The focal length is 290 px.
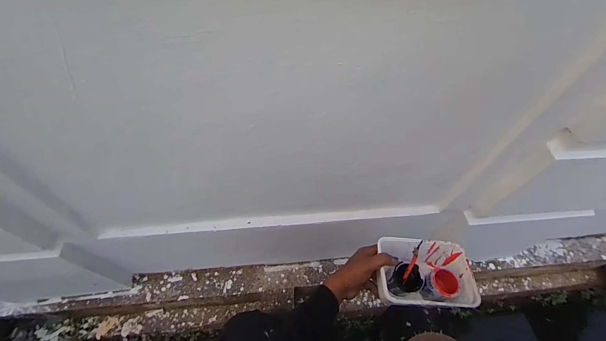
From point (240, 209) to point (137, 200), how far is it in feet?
0.78

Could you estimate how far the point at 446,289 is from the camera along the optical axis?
1.897ft

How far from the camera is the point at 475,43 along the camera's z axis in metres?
0.51

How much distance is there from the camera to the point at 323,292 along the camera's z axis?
0.53 m

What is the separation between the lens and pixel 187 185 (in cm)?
64.5

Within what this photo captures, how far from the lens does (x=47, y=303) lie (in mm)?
1010

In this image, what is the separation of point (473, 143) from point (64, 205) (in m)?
0.88

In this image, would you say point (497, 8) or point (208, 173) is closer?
point (497, 8)

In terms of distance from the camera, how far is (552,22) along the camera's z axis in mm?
433

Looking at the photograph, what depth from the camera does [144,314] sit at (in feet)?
3.66

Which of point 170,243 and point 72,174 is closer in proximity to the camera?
point 72,174

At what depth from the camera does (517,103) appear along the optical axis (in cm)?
52.1

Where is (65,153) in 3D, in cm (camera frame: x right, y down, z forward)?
(-42.7, -3.1, 52.2)

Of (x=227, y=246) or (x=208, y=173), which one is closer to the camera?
(x=208, y=173)

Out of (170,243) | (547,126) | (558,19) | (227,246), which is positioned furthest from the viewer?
(227,246)

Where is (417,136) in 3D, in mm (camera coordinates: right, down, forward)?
(258, -76, 655)

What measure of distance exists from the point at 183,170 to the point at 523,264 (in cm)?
123.8

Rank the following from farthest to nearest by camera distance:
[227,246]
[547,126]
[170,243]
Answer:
[227,246], [170,243], [547,126]

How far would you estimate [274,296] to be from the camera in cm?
101.5

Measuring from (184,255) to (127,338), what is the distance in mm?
378

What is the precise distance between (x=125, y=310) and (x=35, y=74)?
0.95 meters

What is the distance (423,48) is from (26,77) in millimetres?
651

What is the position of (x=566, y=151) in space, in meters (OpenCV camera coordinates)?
(0.483, -0.035, 0.533)
